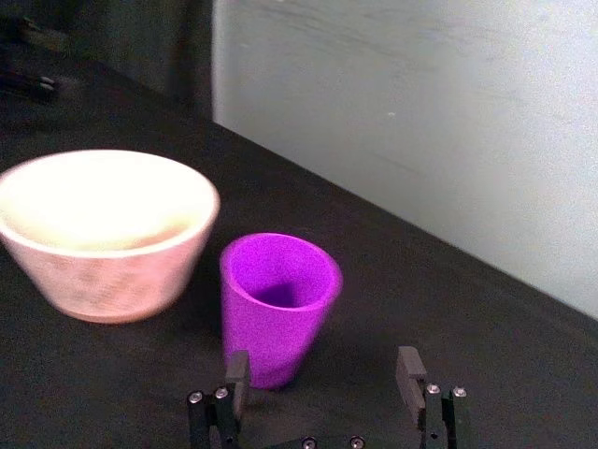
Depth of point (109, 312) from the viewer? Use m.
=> 0.231 m.
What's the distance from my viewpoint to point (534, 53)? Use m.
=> 0.554 m.
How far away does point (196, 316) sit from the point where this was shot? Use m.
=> 0.269 m.
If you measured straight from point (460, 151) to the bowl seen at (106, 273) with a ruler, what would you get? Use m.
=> 0.632 m.
